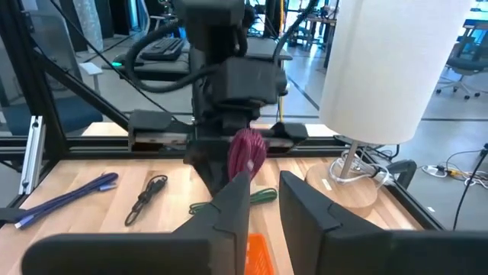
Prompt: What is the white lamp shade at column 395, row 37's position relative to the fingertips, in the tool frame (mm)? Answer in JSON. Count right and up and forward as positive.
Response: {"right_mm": 181, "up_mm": 67, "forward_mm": 238}

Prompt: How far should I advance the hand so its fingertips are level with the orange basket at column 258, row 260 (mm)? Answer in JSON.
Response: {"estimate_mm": 163}

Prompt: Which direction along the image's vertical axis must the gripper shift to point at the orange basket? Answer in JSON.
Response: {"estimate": "down"}

